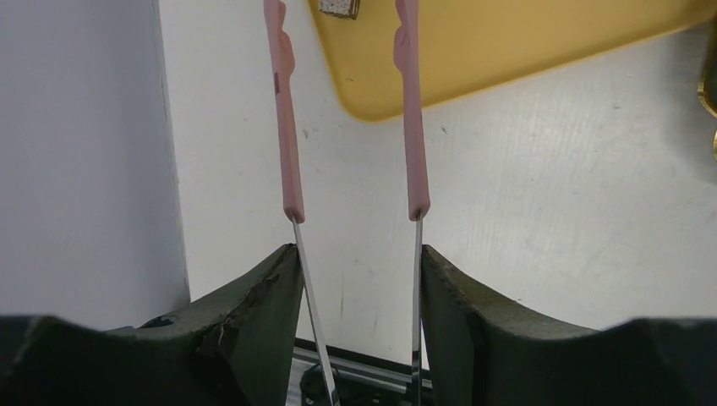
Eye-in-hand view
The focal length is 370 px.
For alignment with the yellow tray seen at (494,41), the direction of travel is right.
